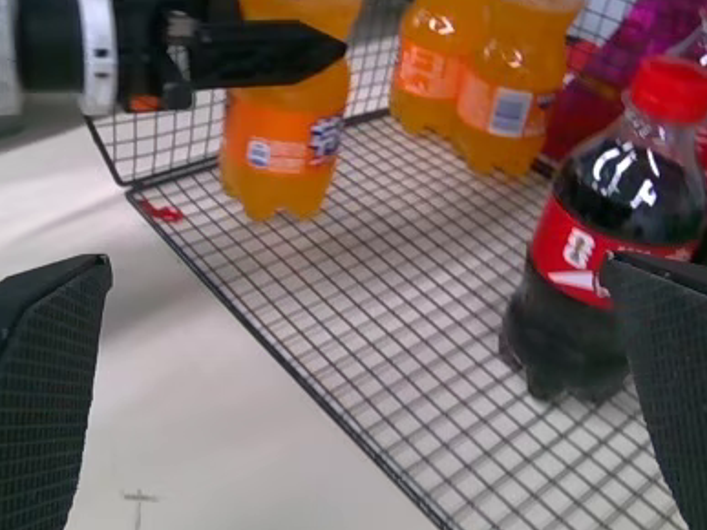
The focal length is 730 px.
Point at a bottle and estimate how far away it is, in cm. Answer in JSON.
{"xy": [631, 192], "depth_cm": 27.2}
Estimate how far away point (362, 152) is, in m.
0.495
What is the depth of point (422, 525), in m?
0.278
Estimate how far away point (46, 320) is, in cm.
7.9
